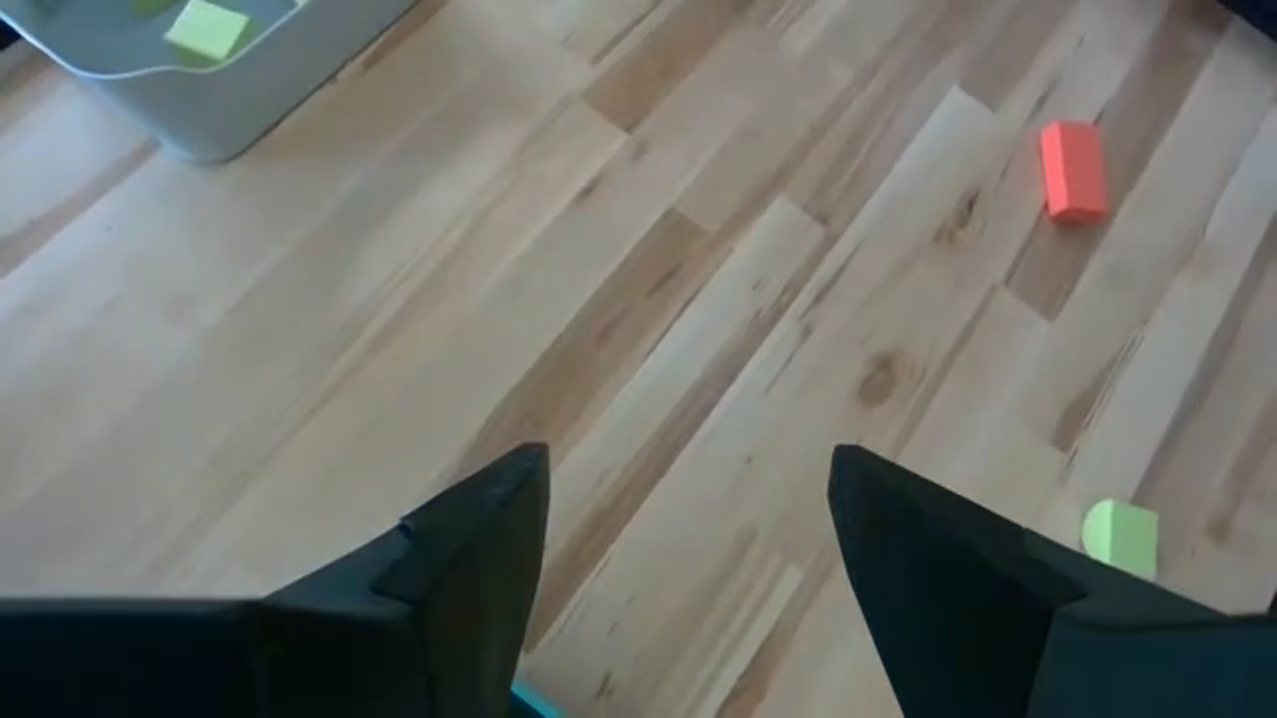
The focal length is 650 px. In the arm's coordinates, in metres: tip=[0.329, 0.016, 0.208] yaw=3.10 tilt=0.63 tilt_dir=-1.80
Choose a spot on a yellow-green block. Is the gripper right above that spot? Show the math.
Yellow-green block: at (1120, 527)
Spot straight below the gripper: (604, 521)
Gap right in the image ≈ 0.270 m
Gap up in the image ≈ -0.003 m
Image right, in the arm's axes = (cos(yaw), sin(yaw)) = (cos(3.10), sin(3.10)) = (-0.999, 0.042)
Image up, in the arm's axes = (-sin(yaw), cos(yaw)) = (-0.042, -0.999)
Move = gap right × image right + gap up × image up = 0.270 × (-0.999, 0.042) + (-0.003) × (-0.042, -0.999) = (-0.270, 0.014) m
New position = tip + move = (0.329, 0.016) + (-0.270, 0.014) = (0.059, 0.030) m
Distance to move = √((-0.270)² + 0.014²) = 0.270 m
Lined up (within 0.02 m)? 0.270 ≥ 0.02, so no
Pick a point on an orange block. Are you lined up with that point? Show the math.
Orange block: at (1070, 138)
Spot straight below the gripper: (604, 521)
Gap right in the image ≈ 0.286 m
Gap up in the image ≈ 0.233 m
Image right, in the arm's axes = (cos(yaw), sin(yaw)) = (cos(3.10), sin(3.10)) = (-0.999, 0.042)
Image up, in the arm's axes = (-sin(yaw), cos(yaw)) = (-0.042, -0.999)
Move = gap right × image right + gap up × image up = 0.286 × (-0.999, 0.042) + 0.233 × (-0.042, -0.999) = (-0.295, -0.221) m
New position = tip + move = (0.329, 0.016) + (-0.295, -0.221) = (0.034, -0.205) m
Distance to move = √((-0.295)² + (-0.221)²) = 0.369 m
Lined up (within 0.02 m)? 0.369 ≥ 0.02, so no
